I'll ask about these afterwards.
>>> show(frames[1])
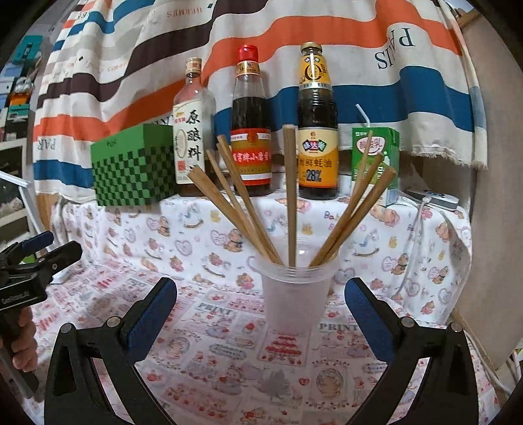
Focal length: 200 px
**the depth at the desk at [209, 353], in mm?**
187

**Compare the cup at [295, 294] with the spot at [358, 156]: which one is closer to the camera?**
cup at [295, 294]

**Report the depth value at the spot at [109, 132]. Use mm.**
342

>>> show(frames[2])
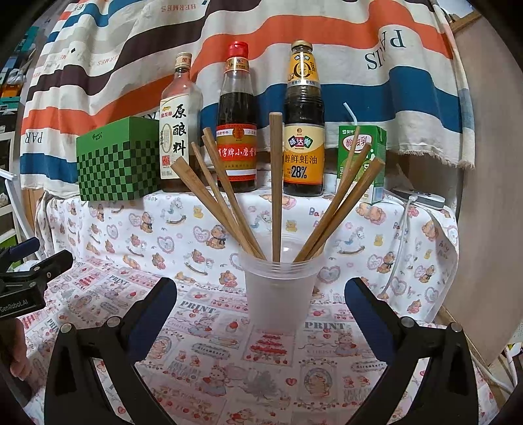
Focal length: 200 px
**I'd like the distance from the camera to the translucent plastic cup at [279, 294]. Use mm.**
191

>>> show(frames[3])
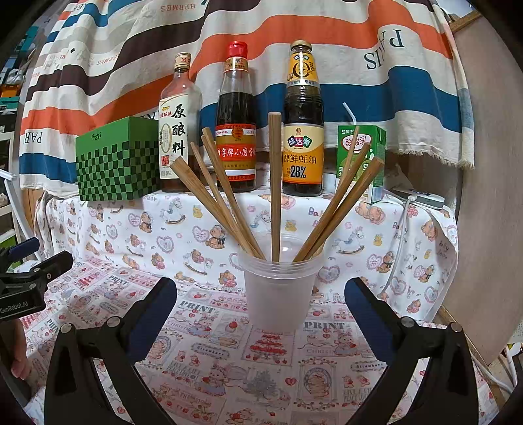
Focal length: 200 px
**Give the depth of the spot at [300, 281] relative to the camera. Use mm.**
186

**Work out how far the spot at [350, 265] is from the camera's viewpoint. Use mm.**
270

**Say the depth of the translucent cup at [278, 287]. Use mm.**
187

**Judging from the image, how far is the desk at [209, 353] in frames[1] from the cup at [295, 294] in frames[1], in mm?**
122

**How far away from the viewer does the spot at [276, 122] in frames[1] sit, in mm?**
312

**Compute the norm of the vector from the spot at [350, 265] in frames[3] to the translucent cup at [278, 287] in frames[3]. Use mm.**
142

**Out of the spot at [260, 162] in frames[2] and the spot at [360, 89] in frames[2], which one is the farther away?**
spot at [260, 162] in frames[2]

